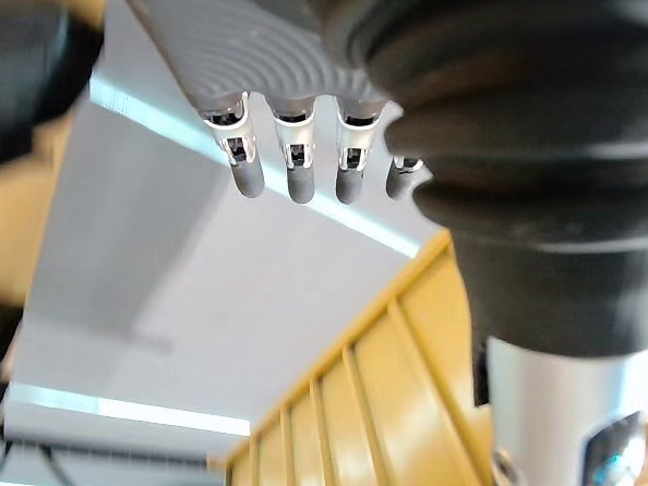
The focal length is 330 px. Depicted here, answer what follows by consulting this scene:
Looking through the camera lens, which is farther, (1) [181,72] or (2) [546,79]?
(1) [181,72]

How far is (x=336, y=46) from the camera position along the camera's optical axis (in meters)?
0.063

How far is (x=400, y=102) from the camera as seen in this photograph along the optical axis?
62 mm

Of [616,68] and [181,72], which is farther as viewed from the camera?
[181,72]

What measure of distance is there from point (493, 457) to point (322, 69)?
9.0 centimetres

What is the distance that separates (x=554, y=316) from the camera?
47mm

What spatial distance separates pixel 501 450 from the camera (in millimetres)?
59

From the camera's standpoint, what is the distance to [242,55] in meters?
0.076

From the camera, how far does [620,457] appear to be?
0.047 m

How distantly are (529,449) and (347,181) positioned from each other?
0.137 metres

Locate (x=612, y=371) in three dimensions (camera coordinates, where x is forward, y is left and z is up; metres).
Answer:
(0.046, -0.042, -0.018)

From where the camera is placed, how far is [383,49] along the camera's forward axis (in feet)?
0.186

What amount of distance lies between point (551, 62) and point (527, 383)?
0.154 feet

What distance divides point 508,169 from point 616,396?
3.7 cm

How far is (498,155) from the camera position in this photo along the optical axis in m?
0.045

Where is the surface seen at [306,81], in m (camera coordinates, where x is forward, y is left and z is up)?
(0.081, 0.004, 0.040)

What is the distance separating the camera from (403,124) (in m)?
0.061

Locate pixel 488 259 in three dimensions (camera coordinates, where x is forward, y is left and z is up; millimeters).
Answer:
(54, -27, -3)

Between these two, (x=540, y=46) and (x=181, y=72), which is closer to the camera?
(x=540, y=46)
